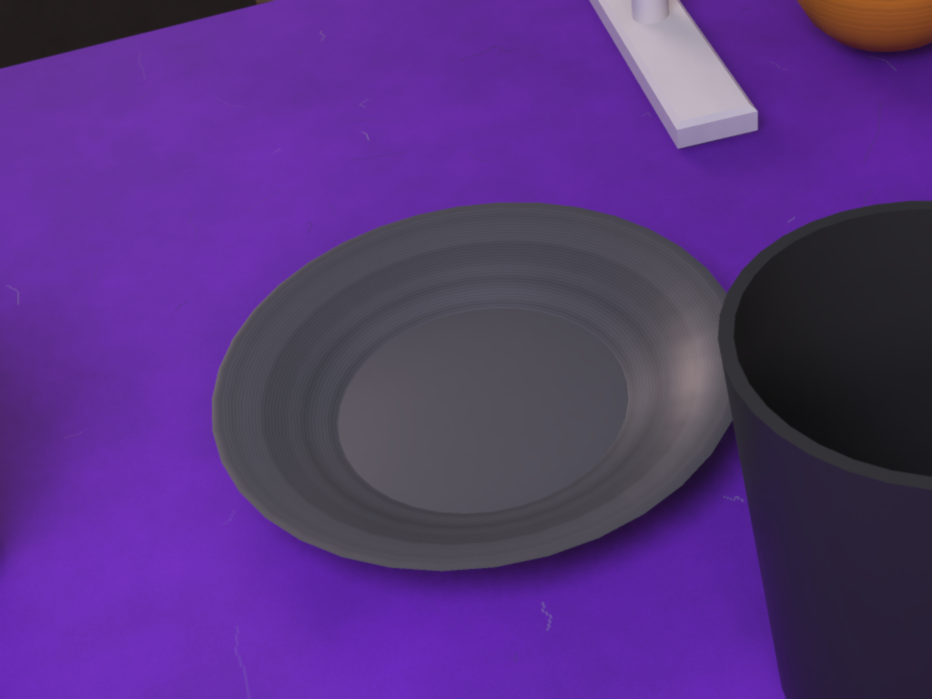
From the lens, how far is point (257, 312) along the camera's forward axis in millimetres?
440

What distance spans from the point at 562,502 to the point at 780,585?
9.7 cm

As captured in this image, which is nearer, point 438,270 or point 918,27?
point 438,270

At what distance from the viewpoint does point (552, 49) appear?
57.6 cm

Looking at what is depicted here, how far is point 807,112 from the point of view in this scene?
1.697ft

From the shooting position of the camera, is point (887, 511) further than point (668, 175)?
No

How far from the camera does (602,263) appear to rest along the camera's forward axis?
445mm

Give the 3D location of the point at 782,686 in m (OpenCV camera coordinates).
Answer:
(0.075, 0.080, 0.336)

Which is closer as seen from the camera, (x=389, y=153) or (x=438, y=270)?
(x=438, y=270)

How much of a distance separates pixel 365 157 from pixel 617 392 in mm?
169

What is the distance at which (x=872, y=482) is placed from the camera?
0.792 feet

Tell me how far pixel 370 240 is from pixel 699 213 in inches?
4.45

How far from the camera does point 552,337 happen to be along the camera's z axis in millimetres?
438

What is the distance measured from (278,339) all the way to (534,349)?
7.9 centimetres

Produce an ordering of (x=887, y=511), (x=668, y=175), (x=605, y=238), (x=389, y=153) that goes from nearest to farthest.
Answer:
(x=887, y=511) → (x=605, y=238) → (x=668, y=175) → (x=389, y=153)

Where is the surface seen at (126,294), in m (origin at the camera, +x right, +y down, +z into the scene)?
(-0.118, -0.019, 0.492)

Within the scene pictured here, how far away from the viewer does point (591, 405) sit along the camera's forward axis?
0.413 meters

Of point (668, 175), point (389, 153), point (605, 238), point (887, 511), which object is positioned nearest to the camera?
point (887, 511)

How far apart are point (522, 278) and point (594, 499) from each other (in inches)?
4.01

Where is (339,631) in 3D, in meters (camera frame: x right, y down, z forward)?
(-0.033, 0.074, 0.369)

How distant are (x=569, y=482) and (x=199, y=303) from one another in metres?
0.159

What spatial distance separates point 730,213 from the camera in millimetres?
479

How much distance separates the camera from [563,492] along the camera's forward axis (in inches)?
15.22
